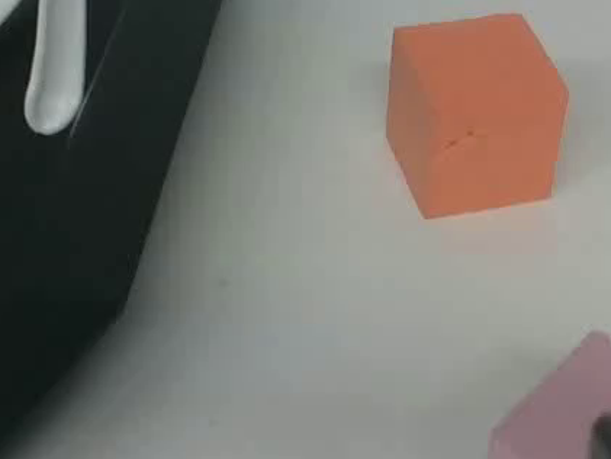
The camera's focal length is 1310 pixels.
Report the depth value at the spot at [25, 313].
a: 0.28m
b: 0.17m

a

Report the depth value at the spot at [180, 420].
a: 0.15m
b: 0.29m

b

Report the depth value at the spot at [160, 395].
a: 0.29m
b: 0.17m

a

Report the depth value at the spot at [5, 13].
a: 0.07m
b: 0.21m
c: 0.37m
d: 0.12m

c

Report the depth value at the spot at [61, 371].
a: 0.43m
b: 0.70m
c: 1.13m
d: 0.27m

d

Report the depth value at the spot at [468, 186].
a: 0.08m
b: 0.32m
c: 0.16m

b

